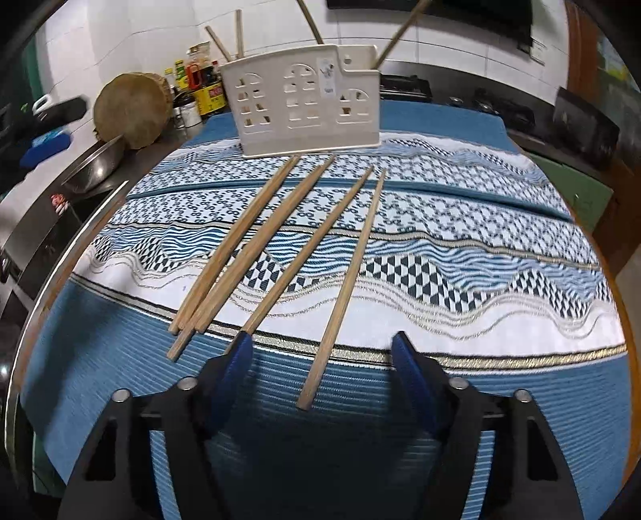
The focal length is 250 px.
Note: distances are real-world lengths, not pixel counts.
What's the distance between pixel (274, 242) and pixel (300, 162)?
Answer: Roughly 13 centimeters
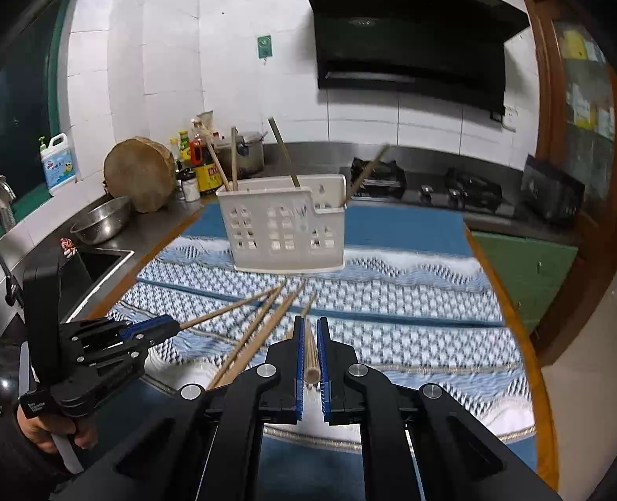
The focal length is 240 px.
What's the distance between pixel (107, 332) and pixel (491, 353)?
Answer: Roughly 44 centimeters
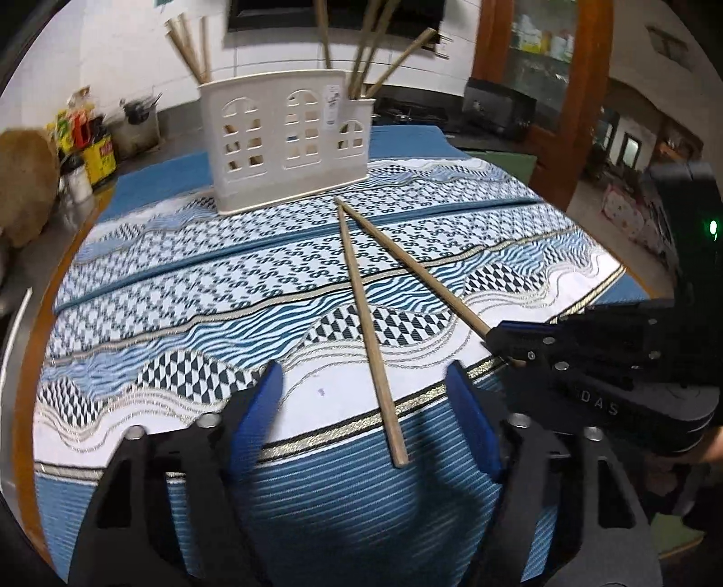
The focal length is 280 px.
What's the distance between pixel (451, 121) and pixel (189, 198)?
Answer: Roughly 105 centimeters
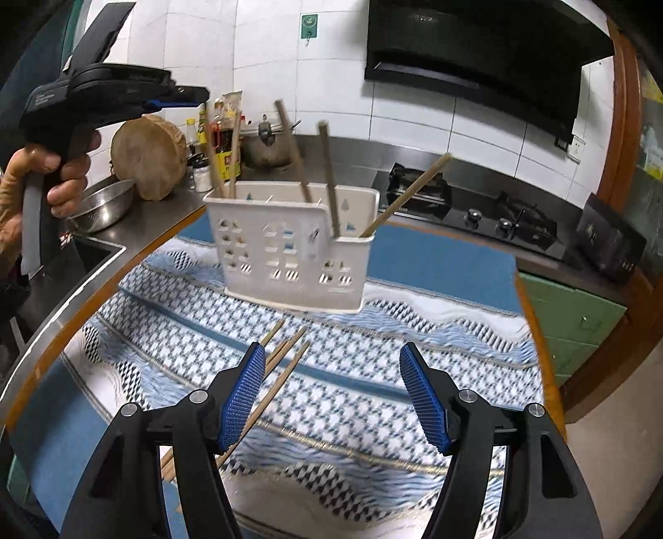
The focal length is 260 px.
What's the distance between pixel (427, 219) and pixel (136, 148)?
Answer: Roughly 93 centimeters
